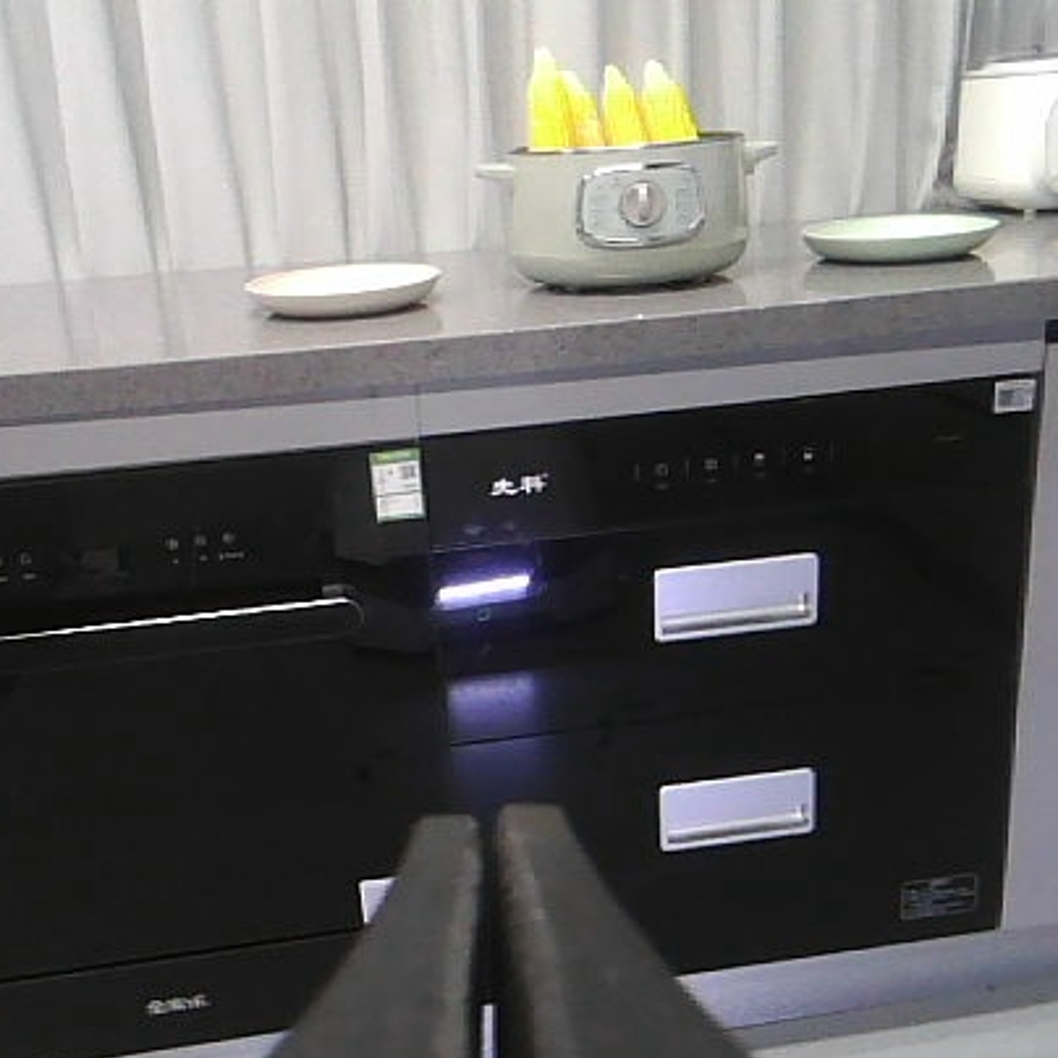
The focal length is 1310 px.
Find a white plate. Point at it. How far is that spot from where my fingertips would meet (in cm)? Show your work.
Where the fingertips would meet: pixel (485, 904), depth ≈ 12.0 cm
White plate: pixel (289, 289), depth ≈ 133.5 cm
Ahead = object depth - fingertip depth = 133.5 - 12.0 = 121.5 cm
Right of the fingertips ≈ -19.7 cm
Down from the fingertips ≈ -32.3 cm
Distance = √(ahead² + right² + down²) = √(121.5² + (-19.7)² + (-32.3)²) = 127.3 cm
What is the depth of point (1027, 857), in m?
1.42
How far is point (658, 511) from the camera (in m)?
1.22
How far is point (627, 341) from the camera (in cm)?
114.4
